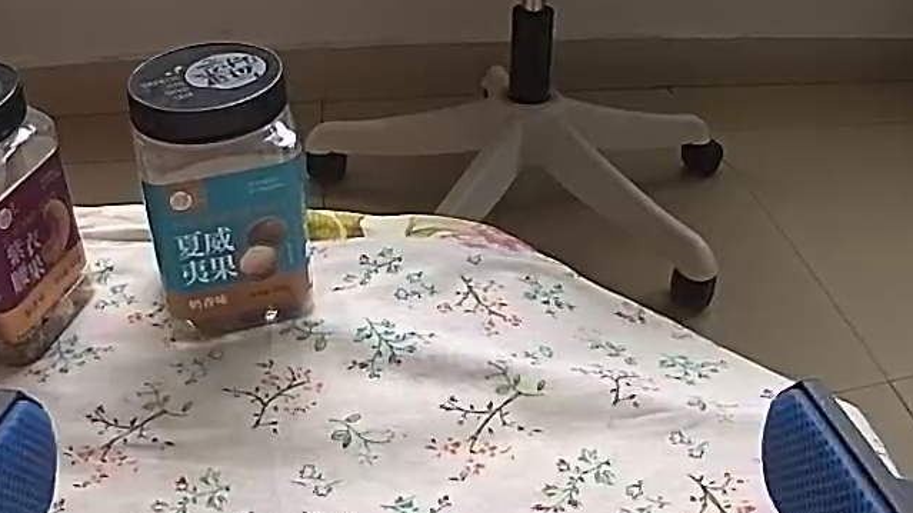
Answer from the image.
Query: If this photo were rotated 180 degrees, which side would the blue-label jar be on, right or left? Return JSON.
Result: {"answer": "right"}
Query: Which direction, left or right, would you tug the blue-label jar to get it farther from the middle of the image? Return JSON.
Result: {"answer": "left"}
